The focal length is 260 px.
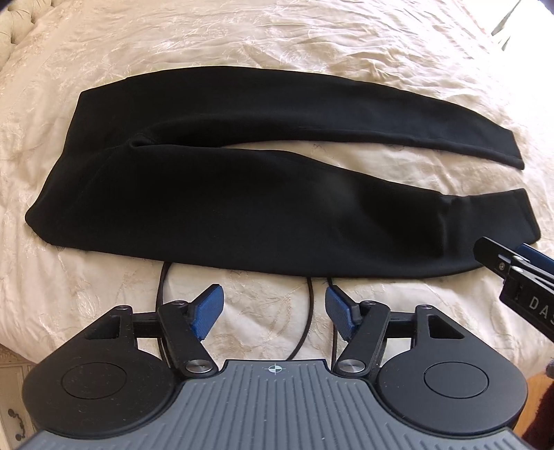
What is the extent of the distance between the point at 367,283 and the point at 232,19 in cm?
54.8

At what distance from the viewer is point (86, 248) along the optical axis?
247mm

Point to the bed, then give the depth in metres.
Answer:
(277, 52), 0.358 metres

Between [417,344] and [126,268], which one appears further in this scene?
[126,268]

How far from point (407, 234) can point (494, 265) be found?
14.3 centimetres

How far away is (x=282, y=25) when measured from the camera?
0.38 meters

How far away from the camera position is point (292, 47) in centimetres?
36.4

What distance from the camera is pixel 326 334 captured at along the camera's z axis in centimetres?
22.7

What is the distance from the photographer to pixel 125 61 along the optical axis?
36.5 centimetres

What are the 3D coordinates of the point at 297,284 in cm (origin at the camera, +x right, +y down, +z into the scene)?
(2.2, 5.3, 24.5)

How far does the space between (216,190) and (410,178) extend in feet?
0.79

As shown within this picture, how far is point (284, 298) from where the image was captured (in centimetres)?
23.9

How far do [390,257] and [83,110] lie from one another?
1.750ft

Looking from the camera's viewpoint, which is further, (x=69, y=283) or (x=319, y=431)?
(x=69, y=283)

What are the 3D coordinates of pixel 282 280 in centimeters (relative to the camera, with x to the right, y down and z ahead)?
(0.7, 4.9, 24.6)

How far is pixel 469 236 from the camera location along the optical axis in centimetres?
26.4

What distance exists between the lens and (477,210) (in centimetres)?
28.0

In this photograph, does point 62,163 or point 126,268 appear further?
point 62,163
